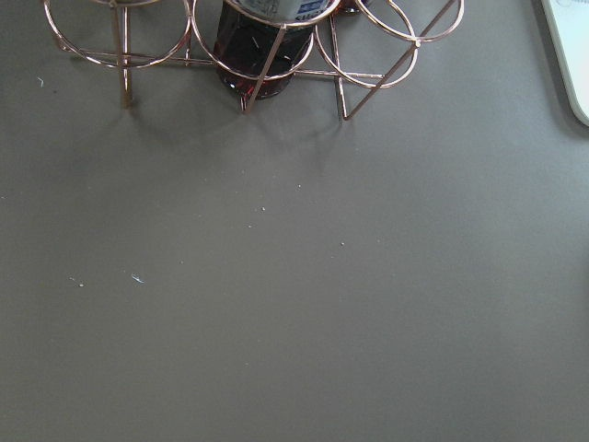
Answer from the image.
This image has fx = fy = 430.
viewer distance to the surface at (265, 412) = 30.5 centimeters
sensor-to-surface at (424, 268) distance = 37.0 centimeters
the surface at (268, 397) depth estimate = 30.8 centimeters
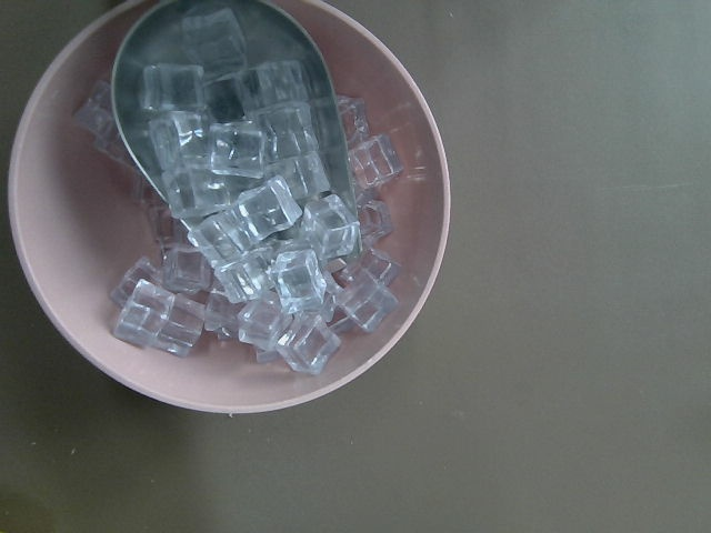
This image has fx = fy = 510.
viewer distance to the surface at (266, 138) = 24.8 centimeters
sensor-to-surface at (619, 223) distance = 37.8 centimeters
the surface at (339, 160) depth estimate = 25.3 centimeters
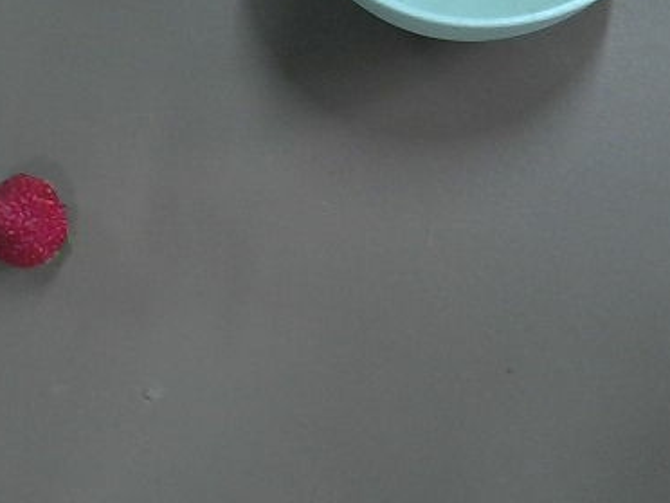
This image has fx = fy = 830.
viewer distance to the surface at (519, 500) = 28.7 centimeters
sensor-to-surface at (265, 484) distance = 29.2 centimeters
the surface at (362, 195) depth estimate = 30.1 centimeters
